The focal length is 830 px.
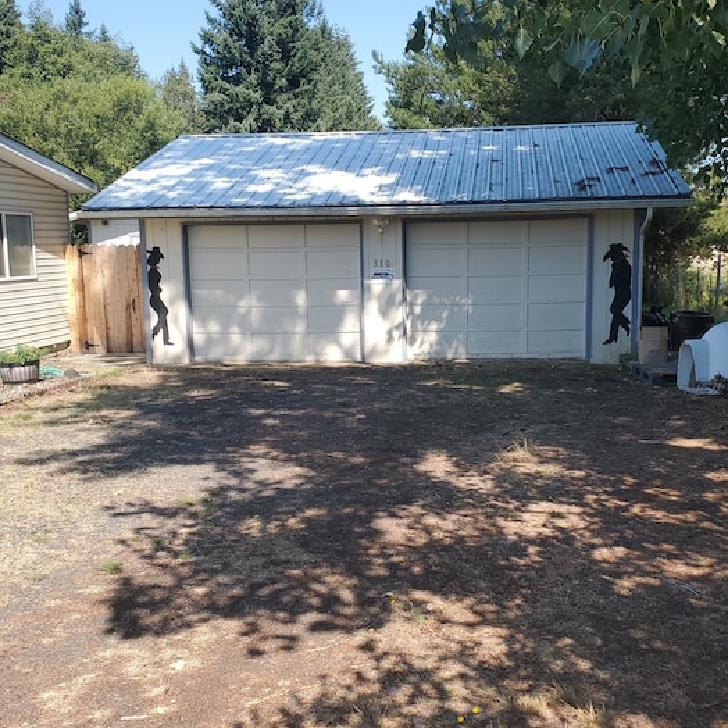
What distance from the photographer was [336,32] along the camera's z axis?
51.4 metres

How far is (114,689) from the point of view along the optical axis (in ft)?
10.8

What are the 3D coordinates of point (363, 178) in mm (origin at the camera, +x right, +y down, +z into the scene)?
(-7, -3002, 13546)

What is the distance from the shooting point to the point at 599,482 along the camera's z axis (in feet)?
19.6

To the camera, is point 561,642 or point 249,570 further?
point 249,570

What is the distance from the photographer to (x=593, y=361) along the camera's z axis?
1232cm

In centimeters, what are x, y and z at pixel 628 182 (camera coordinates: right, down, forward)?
(385, -263, 1203)

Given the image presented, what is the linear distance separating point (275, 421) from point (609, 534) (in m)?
4.49

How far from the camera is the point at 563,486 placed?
5901mm

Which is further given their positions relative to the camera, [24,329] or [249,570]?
[24,329]

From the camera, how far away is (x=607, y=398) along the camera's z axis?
9.51 metres

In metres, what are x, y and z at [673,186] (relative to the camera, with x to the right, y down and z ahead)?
(4.35, -2.49, 11.62)

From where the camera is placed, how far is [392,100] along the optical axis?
2880 cm

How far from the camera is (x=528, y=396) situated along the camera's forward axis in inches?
382

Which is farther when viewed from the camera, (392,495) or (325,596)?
(392,495)

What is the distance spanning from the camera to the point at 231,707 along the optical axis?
3132 mm

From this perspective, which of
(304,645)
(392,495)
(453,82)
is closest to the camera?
(304,645)

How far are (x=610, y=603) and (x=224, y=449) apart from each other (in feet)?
14.3

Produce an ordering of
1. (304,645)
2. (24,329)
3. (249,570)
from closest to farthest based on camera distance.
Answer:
(304,645) < (249,570) < (24,329)

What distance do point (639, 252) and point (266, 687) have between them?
33.7 ft

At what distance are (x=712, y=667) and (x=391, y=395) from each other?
6.93 metres

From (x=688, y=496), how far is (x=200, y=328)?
9.36 metres

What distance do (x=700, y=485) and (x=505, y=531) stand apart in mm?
1766
